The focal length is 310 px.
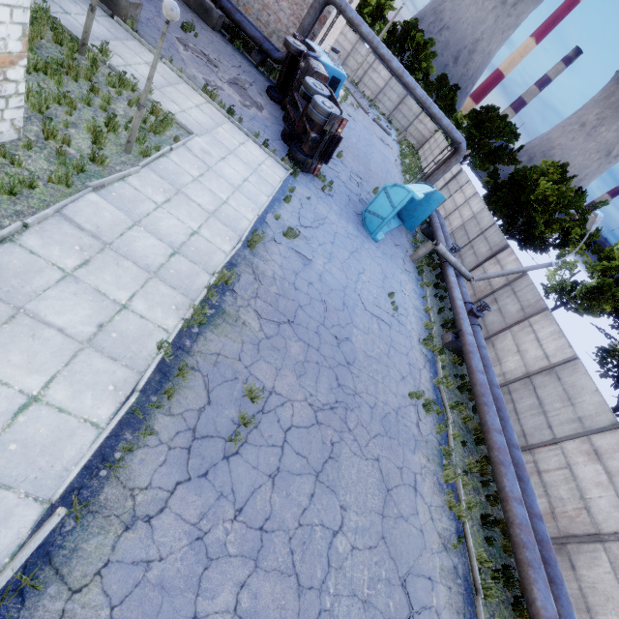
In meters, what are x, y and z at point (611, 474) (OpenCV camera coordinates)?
(9.22, 5.03, 9.44)

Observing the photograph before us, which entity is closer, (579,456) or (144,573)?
(144,573)

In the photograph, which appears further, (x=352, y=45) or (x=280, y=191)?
(x=352, y=45)

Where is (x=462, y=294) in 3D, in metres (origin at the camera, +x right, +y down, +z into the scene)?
(8.04, -0.79, 16.23)

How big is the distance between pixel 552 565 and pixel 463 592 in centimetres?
268

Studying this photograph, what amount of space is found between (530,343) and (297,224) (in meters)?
11.6

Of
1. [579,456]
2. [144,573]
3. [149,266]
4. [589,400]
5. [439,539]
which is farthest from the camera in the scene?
[589,400]

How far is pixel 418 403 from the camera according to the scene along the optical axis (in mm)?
10219

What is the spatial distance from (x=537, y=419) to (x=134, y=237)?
14823 mm

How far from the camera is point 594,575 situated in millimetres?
8562

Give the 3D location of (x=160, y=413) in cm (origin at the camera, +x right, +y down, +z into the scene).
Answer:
(-251, 175, 520)

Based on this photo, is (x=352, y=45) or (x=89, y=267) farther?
(x=352, y=45)

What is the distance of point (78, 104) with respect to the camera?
781 cm

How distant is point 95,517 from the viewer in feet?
13.3

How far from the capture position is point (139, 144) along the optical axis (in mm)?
8344

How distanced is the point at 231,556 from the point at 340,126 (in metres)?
14.4

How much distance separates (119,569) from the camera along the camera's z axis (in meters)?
3.95

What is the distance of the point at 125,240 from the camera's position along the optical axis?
21.5 feet

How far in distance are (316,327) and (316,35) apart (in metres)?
18.5

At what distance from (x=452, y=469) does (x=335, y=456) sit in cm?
435

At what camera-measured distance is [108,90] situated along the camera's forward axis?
822 cm

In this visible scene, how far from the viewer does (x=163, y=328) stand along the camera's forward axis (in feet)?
19.9

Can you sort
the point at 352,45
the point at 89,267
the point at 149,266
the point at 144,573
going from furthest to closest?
the point at 352,45 → the point at 149,266 → the point at 89,267 → the point at 144,573
